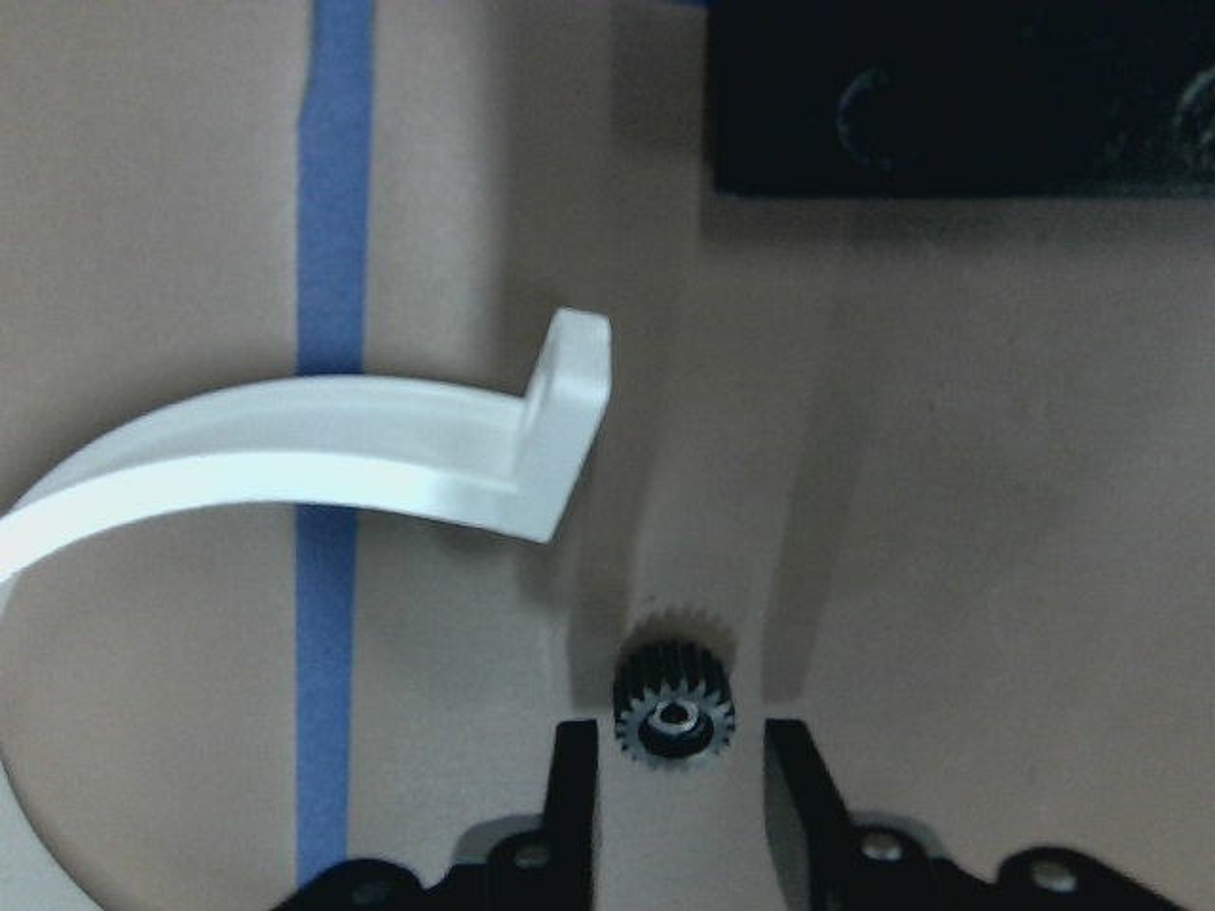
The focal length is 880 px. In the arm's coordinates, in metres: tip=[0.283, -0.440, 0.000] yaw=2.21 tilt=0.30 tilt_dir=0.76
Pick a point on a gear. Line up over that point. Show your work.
Gear: at (672, 701)
Where the gripper would land: (680, 774)
Offset right in the image ≈ -0.001 m
Offset up in the image ≈ 0.015 m
Image right, in the arm's axes = (cos(yaw), sin(yaw)) = (cos(2.21), sin(2.21)) = (-0.597, 0.803)
Image up, in the arm's axes = (-sin(yaw), cos(yaw)) = (-0.803, -0.597)
Move = offset right × image right + offset up × image up = -0.001 × (-0.597, 0.803) + 0.015 × (-0.803, -0.597) = (-0.011, -0.010) m
New position = tip + move = (0.283, -0.440) + (-0.011, -0.010) = (0.272, -0.450) m
Distance to move = √((-0.011)² + (-0.010)²) = 0.015 m
Already lined up (within 0.02 m)? 0.015 < 0.02, so yes
